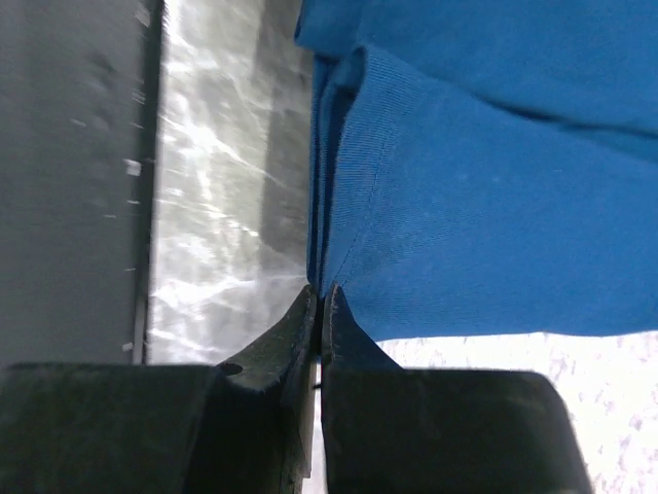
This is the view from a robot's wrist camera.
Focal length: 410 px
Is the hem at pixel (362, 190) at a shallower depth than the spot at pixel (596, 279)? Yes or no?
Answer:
Yes.
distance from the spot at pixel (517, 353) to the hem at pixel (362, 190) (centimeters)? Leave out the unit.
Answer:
14.4
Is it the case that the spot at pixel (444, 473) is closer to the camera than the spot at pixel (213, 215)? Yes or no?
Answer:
Yes.
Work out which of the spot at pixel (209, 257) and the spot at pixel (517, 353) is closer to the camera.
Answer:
spot at pixel (209, 257)
